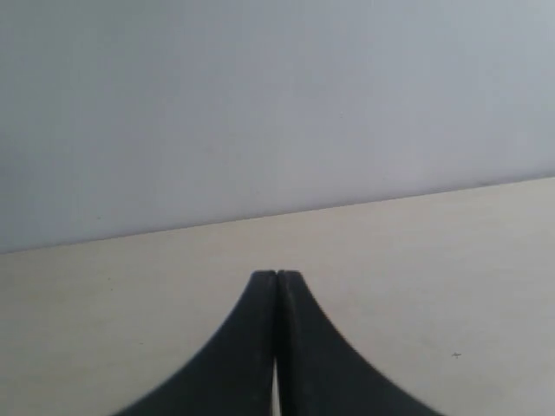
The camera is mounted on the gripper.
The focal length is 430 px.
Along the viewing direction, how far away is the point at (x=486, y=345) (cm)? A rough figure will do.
44
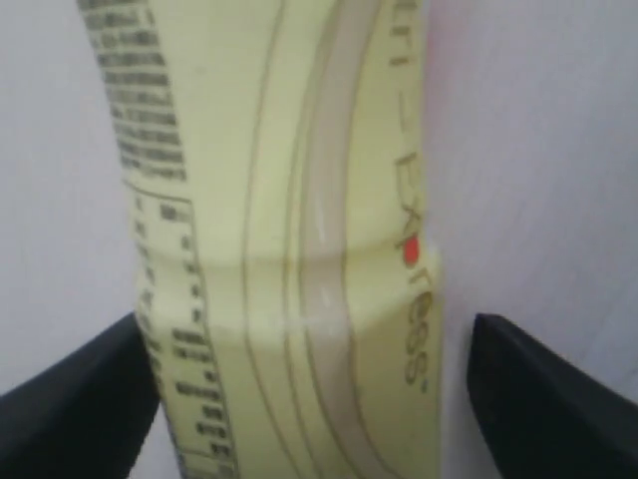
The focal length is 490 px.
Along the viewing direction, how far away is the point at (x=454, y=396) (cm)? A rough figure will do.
14
